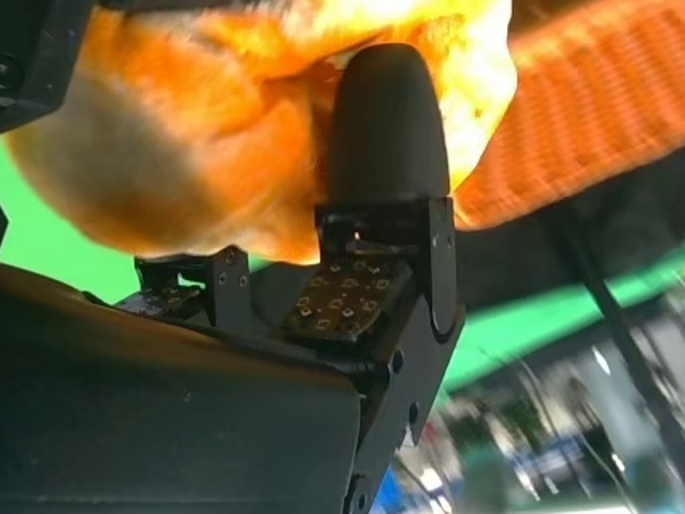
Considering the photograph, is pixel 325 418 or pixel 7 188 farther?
pixel 7 188

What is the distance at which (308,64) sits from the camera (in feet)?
0.348

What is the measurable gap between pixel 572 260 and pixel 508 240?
0.291 ft

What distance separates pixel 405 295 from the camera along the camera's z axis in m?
0.110

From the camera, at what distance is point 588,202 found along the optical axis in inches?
32.68

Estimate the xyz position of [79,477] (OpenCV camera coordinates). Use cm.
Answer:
(-2.2, 1.8, 5.4)

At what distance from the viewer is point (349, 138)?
10.7 cm

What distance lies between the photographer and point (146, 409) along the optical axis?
5.8 cm

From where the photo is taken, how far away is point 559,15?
0.799 ft

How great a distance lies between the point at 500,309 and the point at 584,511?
692 millimetres

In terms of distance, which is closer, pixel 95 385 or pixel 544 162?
pixel 95 385

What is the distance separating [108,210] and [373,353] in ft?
0.170

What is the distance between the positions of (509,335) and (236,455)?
87.7 cm

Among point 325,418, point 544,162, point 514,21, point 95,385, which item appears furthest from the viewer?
point 544,162

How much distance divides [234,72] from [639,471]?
141.6cm

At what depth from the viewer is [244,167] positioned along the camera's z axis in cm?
10.8

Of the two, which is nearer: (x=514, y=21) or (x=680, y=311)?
(x=514, y=21)

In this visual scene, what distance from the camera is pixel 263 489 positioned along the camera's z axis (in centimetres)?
7.0

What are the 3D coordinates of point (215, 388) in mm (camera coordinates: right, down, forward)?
(-13, 13, 64)

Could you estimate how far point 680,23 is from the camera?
1.297 feet

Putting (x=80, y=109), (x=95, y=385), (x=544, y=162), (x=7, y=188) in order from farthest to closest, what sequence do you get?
(x=544, y=162) > (x=7, y=188) > (x=80, y=109) > (x=95, y=385)

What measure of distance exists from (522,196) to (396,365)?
0.333 meters

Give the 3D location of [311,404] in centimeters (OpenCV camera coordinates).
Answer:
(-0.4, 1.7, 7.5)
